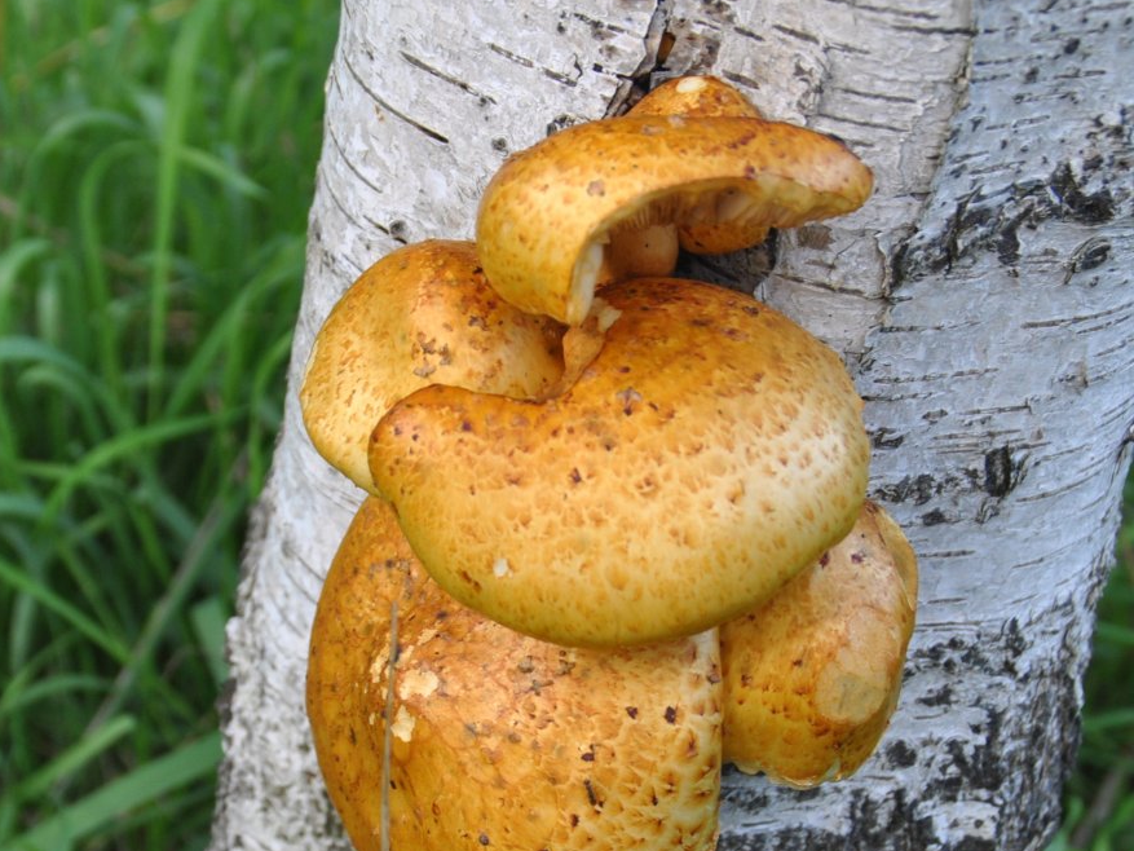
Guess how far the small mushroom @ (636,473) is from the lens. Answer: Depth: 44.3 centimeters.
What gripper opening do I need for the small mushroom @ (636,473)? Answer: Probably around 9.7 centimeters.
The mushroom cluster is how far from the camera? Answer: Approximately 44.3 centimeters.
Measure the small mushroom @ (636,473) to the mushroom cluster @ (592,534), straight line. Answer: Roughly 1.5 centimeters.
